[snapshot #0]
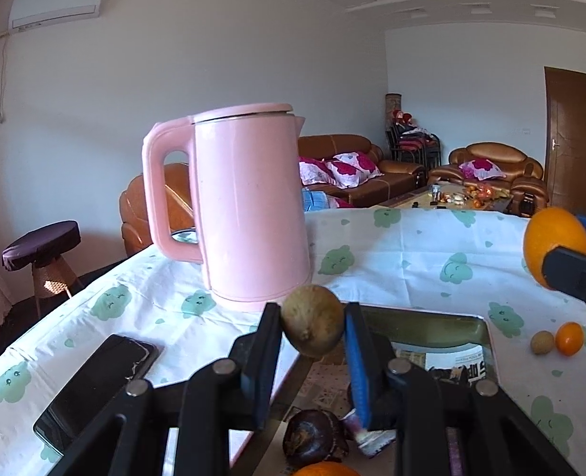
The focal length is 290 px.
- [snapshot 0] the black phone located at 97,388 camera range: 19.7 cm
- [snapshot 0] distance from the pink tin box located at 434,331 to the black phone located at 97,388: 31.6 cm
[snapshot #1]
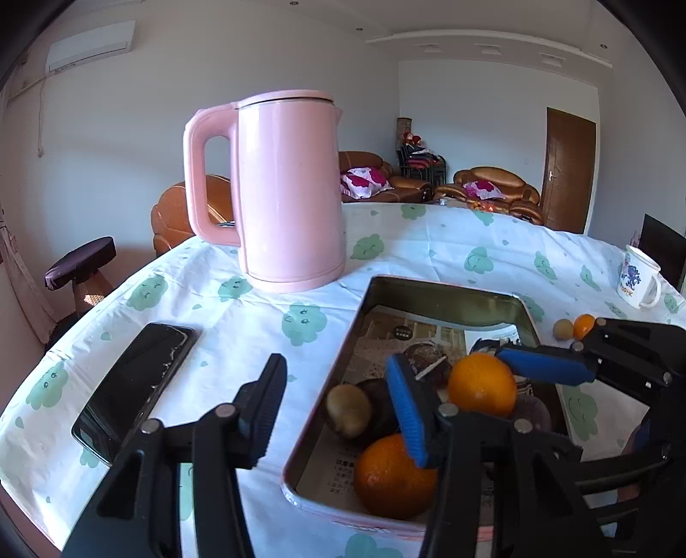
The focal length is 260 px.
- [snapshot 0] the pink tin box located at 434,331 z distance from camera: 22.9 cm
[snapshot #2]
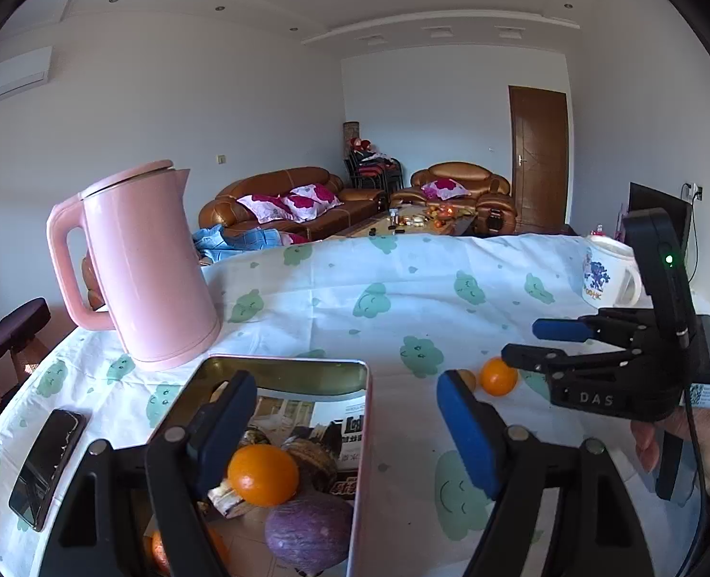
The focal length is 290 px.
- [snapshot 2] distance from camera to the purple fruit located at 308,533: 9.9 cm
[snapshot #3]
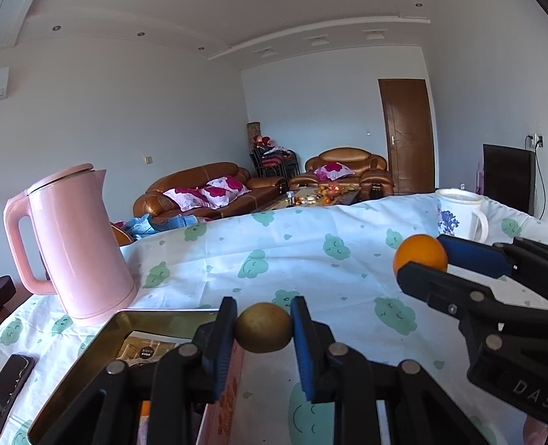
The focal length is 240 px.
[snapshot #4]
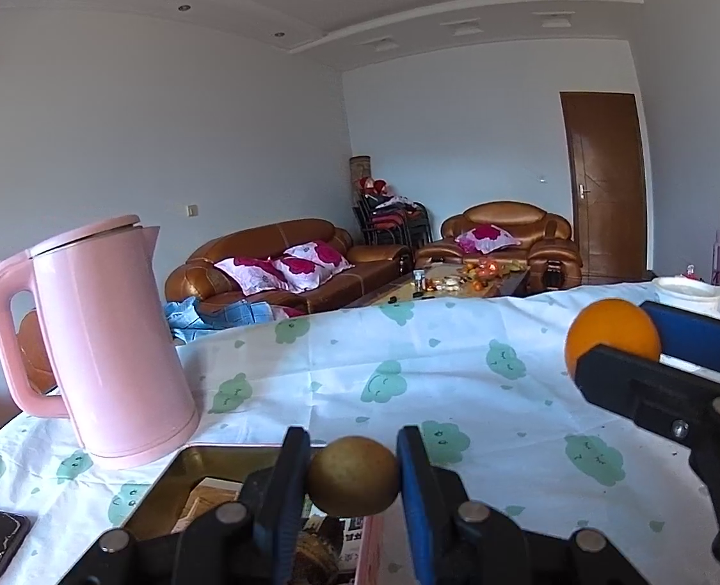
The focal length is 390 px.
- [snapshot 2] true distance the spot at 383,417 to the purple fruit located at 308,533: 13.1 cm
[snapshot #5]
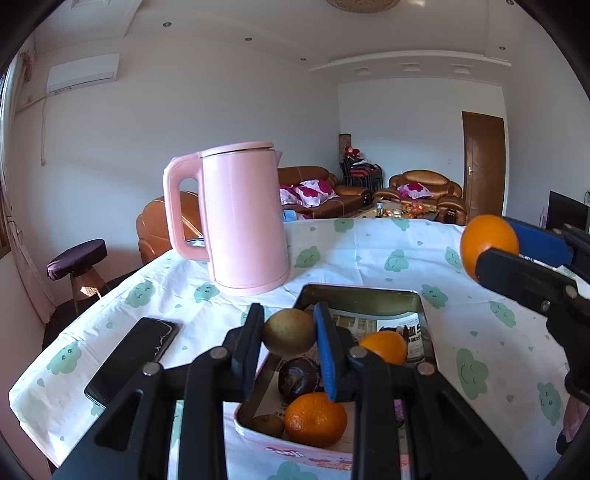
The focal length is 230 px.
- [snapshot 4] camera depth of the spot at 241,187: 321.7 cm
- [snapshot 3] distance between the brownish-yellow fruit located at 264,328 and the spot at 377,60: 473.9 cm
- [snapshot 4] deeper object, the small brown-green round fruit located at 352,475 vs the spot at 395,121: The spot at 395,121
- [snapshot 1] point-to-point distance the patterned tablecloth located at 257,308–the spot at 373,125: 411.4 cm
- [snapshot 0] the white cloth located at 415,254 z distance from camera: 39.4 cm
